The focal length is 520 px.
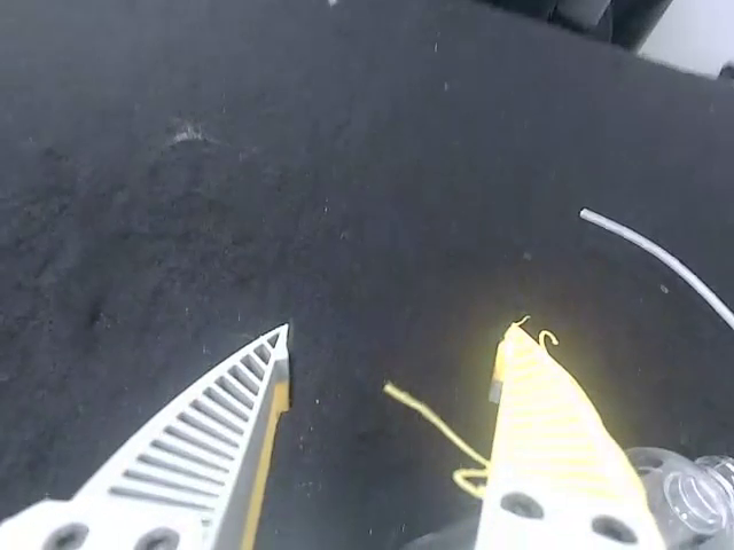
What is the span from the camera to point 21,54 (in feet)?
0.957

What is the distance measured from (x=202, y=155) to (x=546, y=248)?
175 millimetres

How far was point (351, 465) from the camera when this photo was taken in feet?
0.593

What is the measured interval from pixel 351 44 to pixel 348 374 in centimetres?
22.8

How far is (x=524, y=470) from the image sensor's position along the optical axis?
87 mm

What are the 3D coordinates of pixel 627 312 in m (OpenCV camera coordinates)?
(0.122, 0.019, 0.234)

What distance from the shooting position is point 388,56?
0.330m

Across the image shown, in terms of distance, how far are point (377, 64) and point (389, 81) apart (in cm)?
1.8

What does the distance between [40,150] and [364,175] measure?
0.156m

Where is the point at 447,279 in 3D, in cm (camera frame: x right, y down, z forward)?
(4.1, 0.4, 23.3)

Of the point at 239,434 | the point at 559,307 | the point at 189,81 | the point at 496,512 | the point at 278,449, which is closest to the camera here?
the point at 496,512

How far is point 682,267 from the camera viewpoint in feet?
0.825

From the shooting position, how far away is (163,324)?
203 millimetres

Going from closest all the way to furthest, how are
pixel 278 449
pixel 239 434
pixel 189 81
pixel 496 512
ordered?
pixel 496 512 → pixel 239 434 → pixel 278 449 → pixel 189 81

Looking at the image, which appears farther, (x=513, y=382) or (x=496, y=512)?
(x=513, y=382)

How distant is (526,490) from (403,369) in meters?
0.128

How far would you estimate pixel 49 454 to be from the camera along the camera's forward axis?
6.84 inches

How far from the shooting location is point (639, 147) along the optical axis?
0.998ft

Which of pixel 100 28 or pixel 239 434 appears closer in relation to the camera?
pixel 239 434

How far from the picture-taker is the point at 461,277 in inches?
9.23

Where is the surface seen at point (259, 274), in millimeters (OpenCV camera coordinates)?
(-41, 2, 223)

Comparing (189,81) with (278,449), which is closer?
(278,449)

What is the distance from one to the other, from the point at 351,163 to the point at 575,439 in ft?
0.659
